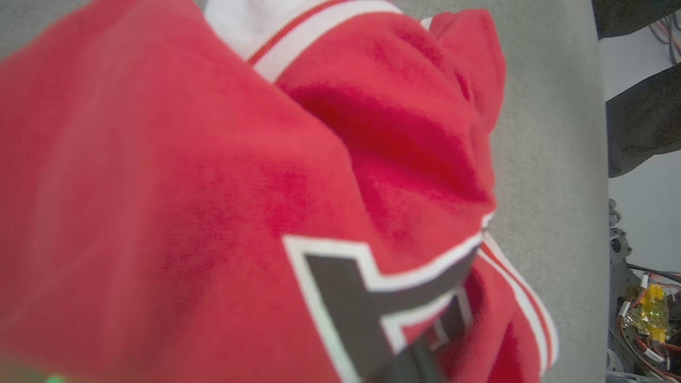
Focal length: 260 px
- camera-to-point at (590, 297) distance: 17.1 centimeters
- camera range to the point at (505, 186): 16.9 centimeters
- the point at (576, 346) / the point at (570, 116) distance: 17.4 centimeters
